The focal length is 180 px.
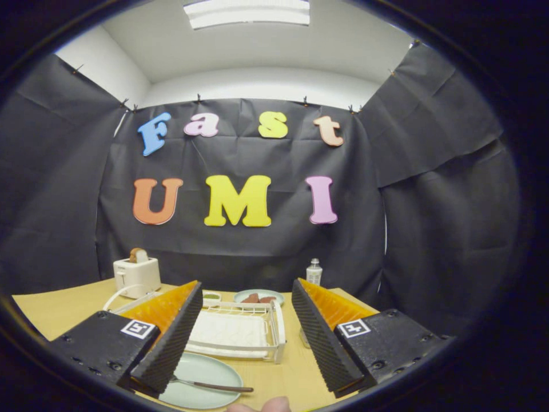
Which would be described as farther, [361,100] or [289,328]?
[361,100]

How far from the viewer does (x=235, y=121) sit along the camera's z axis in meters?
1.092

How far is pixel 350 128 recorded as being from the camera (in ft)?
3.931

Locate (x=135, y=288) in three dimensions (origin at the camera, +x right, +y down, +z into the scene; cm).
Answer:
(-49.2, 34.9, 45.7)

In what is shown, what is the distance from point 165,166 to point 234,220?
562mm

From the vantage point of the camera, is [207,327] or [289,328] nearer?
[207,327]

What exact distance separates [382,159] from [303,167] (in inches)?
22.23

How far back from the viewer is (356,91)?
4.653ft

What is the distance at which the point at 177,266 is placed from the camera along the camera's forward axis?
0.831 m

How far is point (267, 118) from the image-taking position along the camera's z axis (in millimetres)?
1141

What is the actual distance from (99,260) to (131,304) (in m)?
0.734

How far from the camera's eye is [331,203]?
3.405 feet

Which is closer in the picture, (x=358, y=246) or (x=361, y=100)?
(x=358, y=246)

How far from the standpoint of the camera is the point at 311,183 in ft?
3.449

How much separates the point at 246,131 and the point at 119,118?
988 millimetres

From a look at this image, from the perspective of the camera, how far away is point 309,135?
45.61 inches

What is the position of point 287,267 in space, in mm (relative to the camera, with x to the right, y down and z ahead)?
(75, 368, 920)

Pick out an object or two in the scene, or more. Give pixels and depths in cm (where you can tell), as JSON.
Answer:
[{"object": "desk", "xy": [66, 309]}, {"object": "spoon", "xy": [212, 386]}, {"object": "bottle", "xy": [314, 272], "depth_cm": 62.0}, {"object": "toaster", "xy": [136, 274], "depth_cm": 48.1}, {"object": "rack", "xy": [243, 332], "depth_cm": 36.7}]
